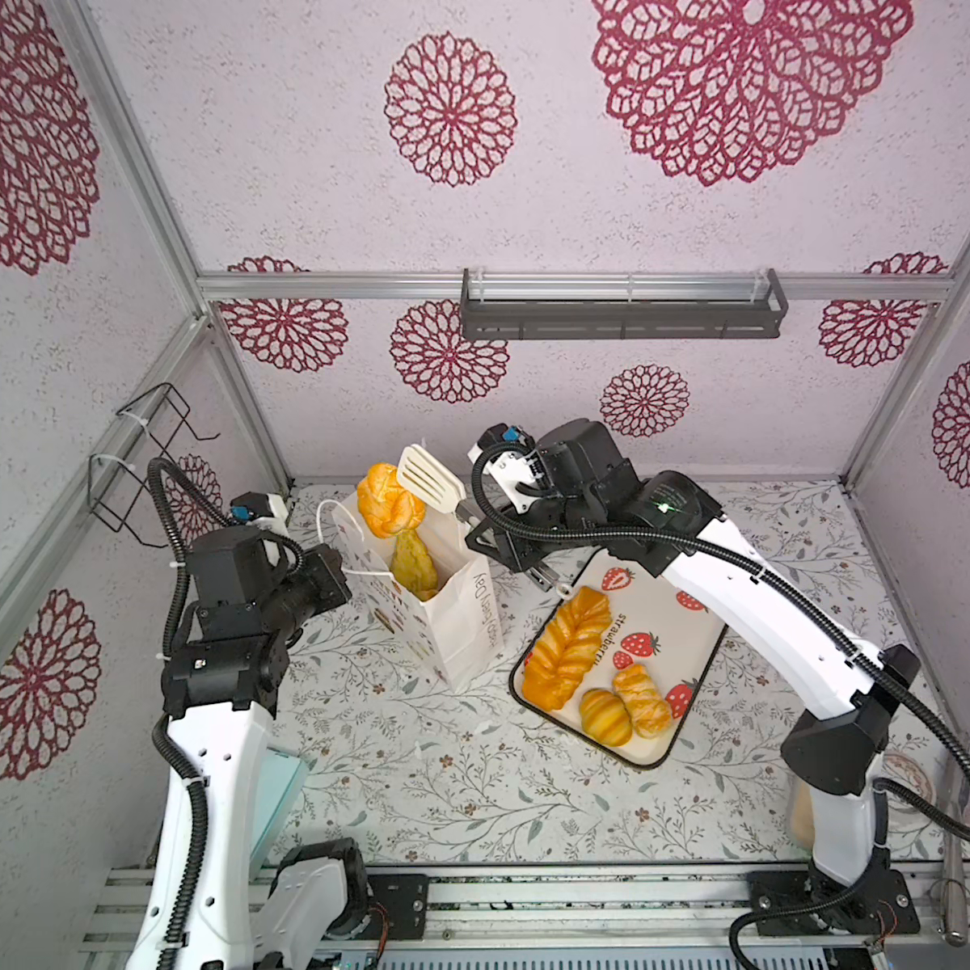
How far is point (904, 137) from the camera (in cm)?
80.8
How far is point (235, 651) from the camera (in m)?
0.489
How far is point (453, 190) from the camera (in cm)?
85.4
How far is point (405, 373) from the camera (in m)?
1.088
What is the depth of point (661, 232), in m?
0.903
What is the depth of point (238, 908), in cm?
42.3
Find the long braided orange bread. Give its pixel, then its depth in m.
(562, 657), 0.955 m
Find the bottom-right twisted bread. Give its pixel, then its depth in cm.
(650, 714), 88.2 cm
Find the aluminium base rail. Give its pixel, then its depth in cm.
(461, 907), 77.0 cm
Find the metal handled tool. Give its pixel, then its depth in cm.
(956, 899), 75.0 cm
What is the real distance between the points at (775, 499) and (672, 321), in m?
0.486
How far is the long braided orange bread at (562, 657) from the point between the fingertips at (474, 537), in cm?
33.2
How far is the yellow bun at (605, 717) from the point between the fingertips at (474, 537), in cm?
35.5
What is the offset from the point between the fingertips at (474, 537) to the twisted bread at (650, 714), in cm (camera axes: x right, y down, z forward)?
23.9, 26.0, 17.5
